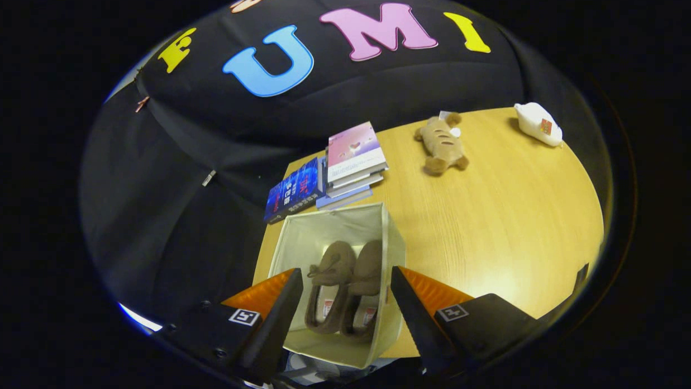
Question: From the camera's viewpoint, is the brown plush toy @ column 441, row 143 closer in than the spot at column 232, row 174?
A) Yes
B) No
Answer: A) Yes

Question: Camera distance of the open cream fabric storage box @ column 304, row 237?
A) 106.0 cm
B) 181.6 cm
C) 36.1 cm
D) 61.8 cm
Answer: C) 36.1 cm

Question: Could you tell me how far apart the open cream fabric storage box @ column 304, row 237 and the blue book @ column 295, row 189 really are?
A) 59.8 cm
B) 27.7 cm
C) 12.8 cm
D) 129.1 cm
Answer: B) 27.7 cm

Question: Give me the range from the camera to the blue book @ column 295, row 189.
A) 33.2 cm
B) 59.6 cm
Answer: B) 59.6 cm

Question: Is the distance from the camera to the spot at column 435, row 94 smaller than the distance from the camera to the spot at column 373, row 158?
A) Yes
B) No
Answer: B) No

Question: i need the depth for the spot at column 471, row 238
A) 191.4 cm
B) 55.9 cm
C) 103.4 cm
D) 30.2 cm
Answer: D) 30.2 cm

Question: What's the distance from my viewpoint to the spot at column 338, row 94?
A) 57.8 cm
B) 227.4 cm
C) 114.7 cm
D) 450.9 cm
Answer: A) 57.8 cm

Question: Let me know the depth of the spot at column 409, row 169.
A) 50.7 cm
B) 103.1 cm
Answer: A) 50.7 cm

